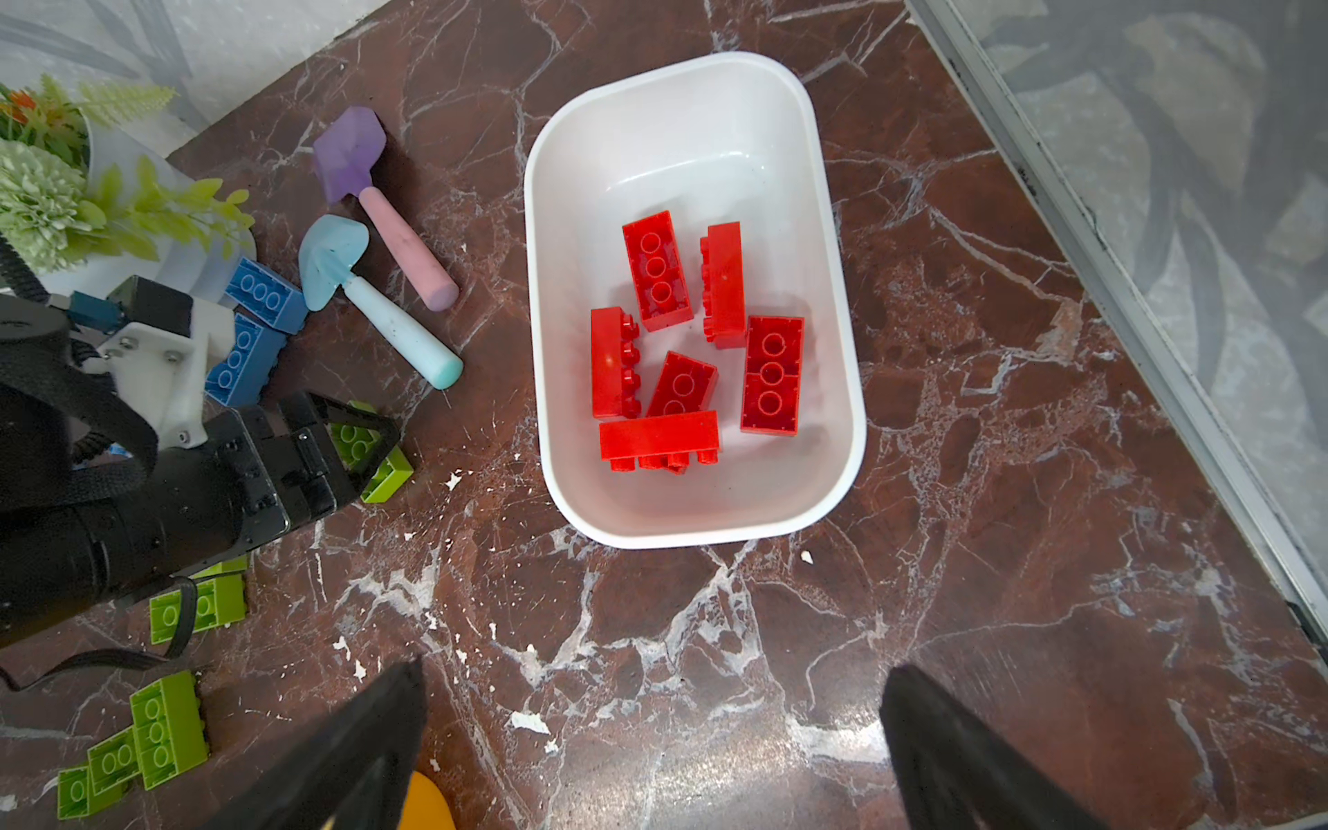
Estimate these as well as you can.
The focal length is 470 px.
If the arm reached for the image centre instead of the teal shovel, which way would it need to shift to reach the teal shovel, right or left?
left
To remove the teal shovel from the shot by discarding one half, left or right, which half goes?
left
